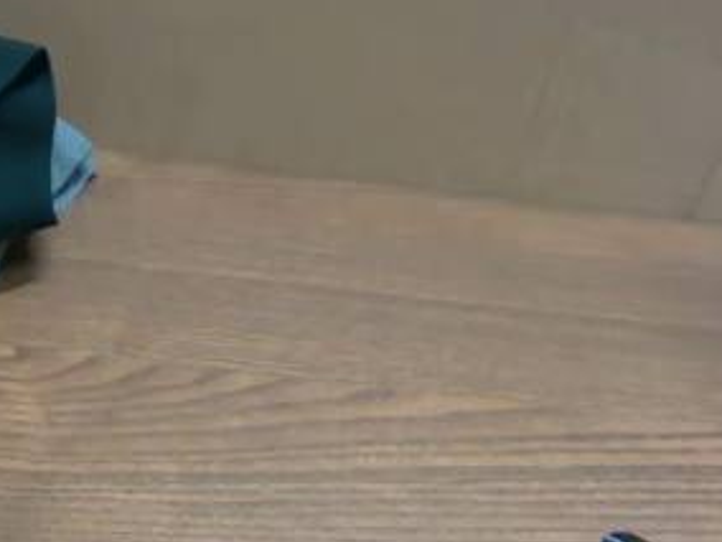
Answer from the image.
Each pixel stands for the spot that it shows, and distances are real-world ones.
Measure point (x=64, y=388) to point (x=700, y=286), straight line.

41.9 centimeters

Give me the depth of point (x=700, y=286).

58.5 centimeters

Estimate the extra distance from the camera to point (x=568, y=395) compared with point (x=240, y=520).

12.4 centimeters

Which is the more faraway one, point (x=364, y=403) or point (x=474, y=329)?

Point (x=474, y=329)

